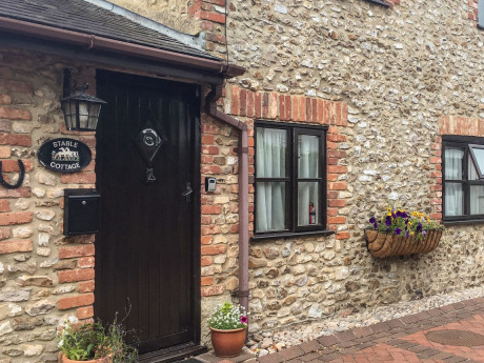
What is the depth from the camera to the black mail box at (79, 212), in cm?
411.3
